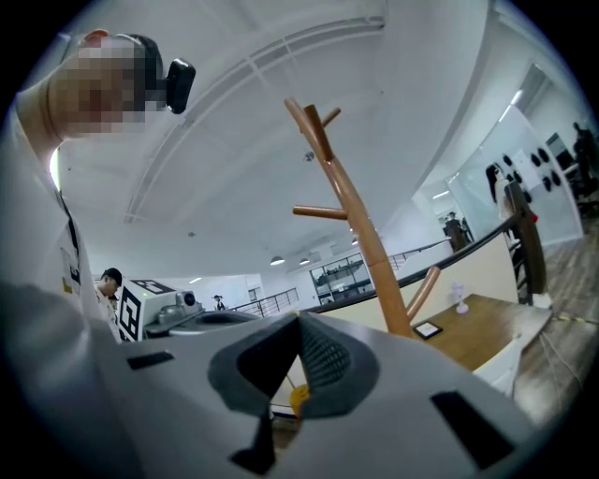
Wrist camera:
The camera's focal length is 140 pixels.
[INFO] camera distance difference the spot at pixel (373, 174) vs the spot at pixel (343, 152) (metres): 0.78
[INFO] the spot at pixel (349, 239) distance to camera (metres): 5.95
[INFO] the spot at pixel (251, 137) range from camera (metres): 2.03
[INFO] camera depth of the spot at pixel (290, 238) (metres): 5.51
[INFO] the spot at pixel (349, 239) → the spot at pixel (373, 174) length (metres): 3.01
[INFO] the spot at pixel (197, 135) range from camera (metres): 1.63
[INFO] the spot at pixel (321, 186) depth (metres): 3.56
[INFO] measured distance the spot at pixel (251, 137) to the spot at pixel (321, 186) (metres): 2.10
